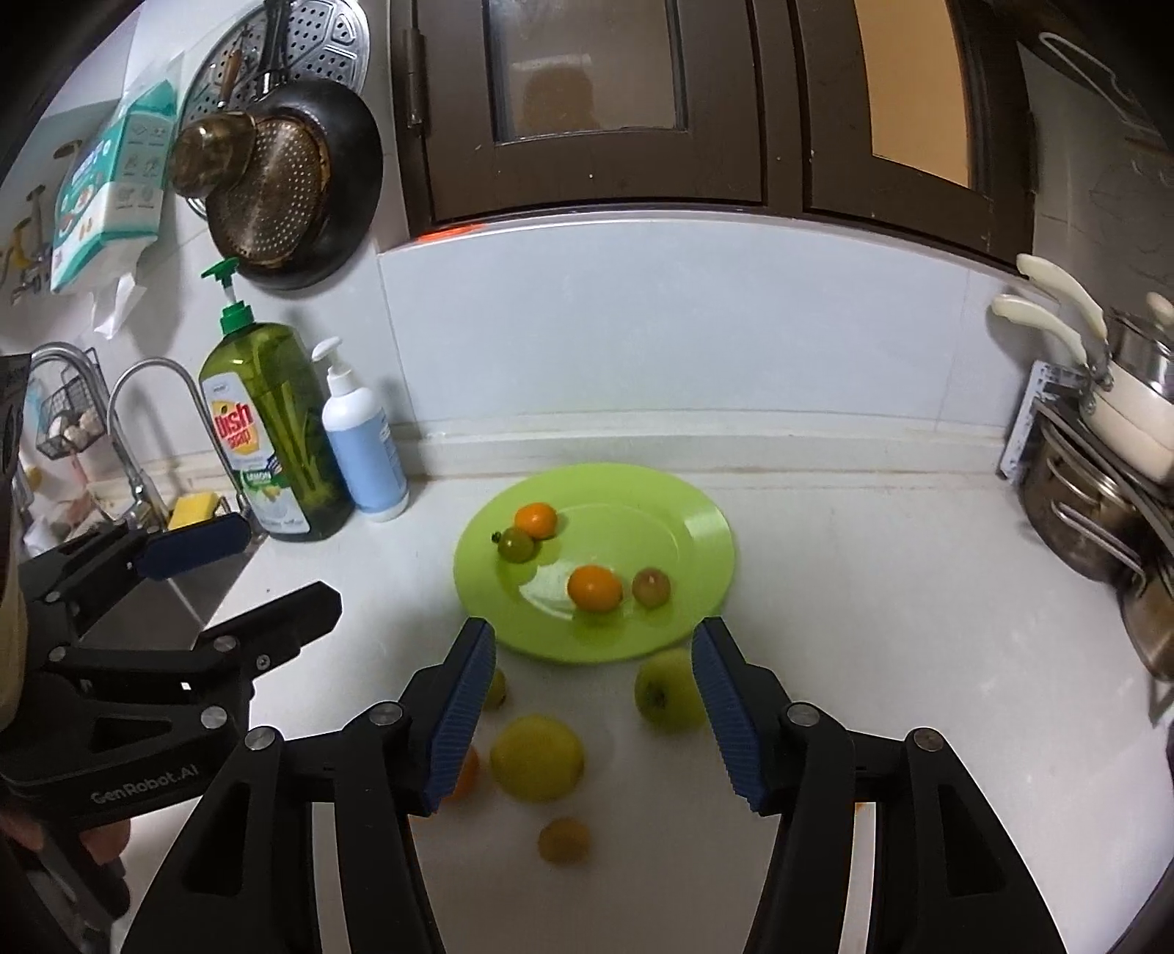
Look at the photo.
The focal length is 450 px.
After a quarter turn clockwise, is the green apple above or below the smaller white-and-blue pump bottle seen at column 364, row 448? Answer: Below.
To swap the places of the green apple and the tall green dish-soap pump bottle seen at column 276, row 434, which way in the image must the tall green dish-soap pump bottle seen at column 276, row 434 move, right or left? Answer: Right.
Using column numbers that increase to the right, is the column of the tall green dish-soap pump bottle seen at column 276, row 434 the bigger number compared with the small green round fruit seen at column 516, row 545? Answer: No.
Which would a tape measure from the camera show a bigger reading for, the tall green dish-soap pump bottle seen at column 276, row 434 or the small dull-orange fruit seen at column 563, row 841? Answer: The tall green dish-soap pump bottle.
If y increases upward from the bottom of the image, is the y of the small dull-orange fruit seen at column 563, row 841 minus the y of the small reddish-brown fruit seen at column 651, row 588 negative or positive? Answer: Negative.
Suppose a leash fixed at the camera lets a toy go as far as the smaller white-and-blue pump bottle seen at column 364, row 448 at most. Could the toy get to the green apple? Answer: Yes.
